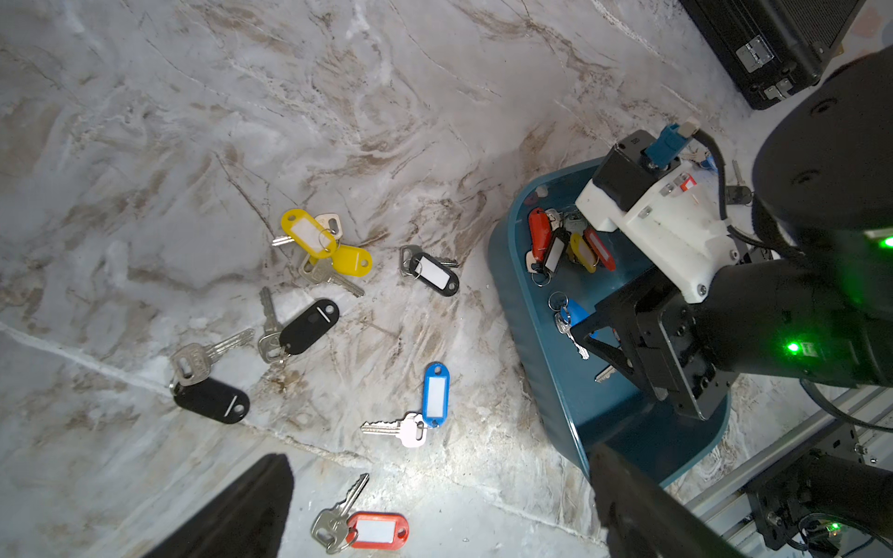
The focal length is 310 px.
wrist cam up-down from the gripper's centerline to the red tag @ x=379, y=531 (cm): down 17.3
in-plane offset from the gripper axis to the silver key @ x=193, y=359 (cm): left 17.2 / down 5.0
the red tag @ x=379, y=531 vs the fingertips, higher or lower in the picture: lower
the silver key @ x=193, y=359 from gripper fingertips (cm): 21.1
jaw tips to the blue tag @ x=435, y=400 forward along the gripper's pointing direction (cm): 13.1
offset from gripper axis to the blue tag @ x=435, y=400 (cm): left 0.5 / down 10.5
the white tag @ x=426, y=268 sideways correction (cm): left 1.3
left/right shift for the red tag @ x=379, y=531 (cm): left 4.7
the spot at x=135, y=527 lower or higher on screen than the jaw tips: lower
